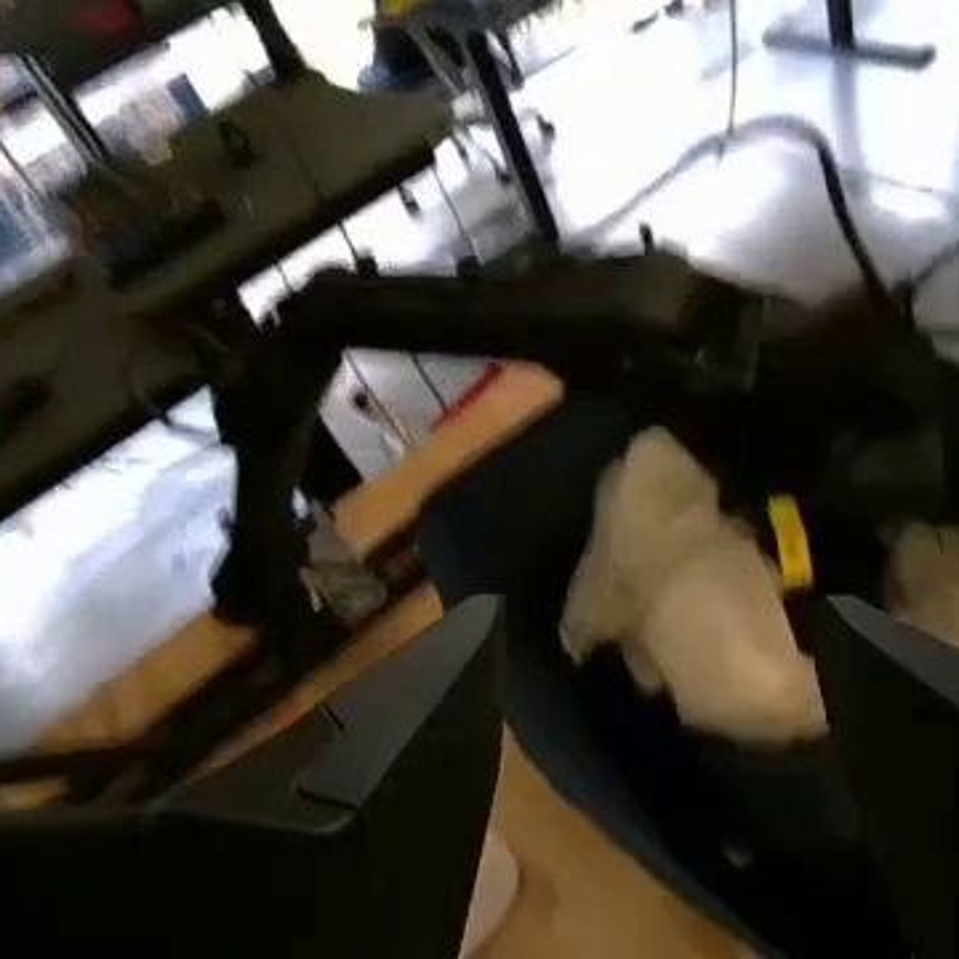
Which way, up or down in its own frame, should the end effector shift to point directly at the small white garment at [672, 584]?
Down.
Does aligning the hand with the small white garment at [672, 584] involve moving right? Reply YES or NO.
YES.
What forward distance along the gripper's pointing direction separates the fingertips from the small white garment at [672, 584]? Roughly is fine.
30 centimetres.
